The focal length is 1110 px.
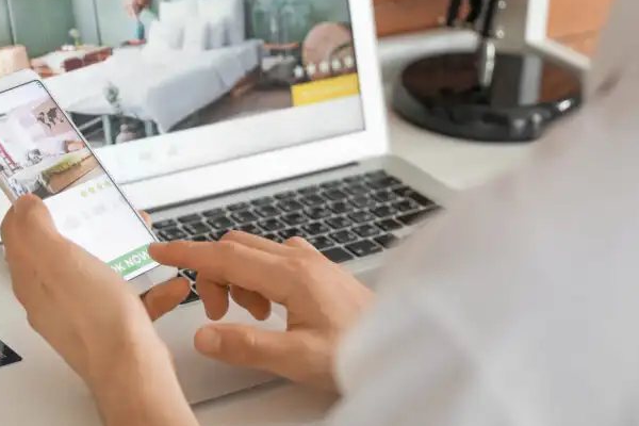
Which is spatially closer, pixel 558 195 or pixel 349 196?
pixel 558 195

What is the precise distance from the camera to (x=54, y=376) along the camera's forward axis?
81 centimetres

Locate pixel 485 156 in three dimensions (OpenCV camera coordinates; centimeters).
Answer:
(18, -6, 121)

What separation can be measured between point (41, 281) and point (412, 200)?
420 millimetres

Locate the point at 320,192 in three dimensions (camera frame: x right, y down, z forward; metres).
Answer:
(0.00, -0.02, 1.10)

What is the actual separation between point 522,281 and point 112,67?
70cm

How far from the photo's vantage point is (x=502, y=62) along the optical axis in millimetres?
1350

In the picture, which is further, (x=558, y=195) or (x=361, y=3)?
(x=361, y=3)

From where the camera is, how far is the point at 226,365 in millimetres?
804

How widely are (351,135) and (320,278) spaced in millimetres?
375

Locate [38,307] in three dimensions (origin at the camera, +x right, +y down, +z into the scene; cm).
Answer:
(-20, 7, 78)

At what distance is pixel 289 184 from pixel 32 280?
0.38m

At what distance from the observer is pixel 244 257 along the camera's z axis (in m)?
0.81

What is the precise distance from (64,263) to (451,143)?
578mm

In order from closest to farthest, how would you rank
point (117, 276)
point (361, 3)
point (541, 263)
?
point (541, 263), point (117, 276), point (361, 3)

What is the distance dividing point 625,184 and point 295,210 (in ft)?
2.22

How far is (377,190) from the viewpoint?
1.11 metres

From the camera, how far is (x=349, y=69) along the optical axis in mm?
1158

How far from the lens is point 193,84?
42.2 inches

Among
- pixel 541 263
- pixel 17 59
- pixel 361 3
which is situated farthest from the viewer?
pixel 361 3

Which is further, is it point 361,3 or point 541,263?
point 361,3

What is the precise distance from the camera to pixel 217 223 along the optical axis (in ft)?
3.40

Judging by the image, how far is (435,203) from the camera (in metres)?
1.08
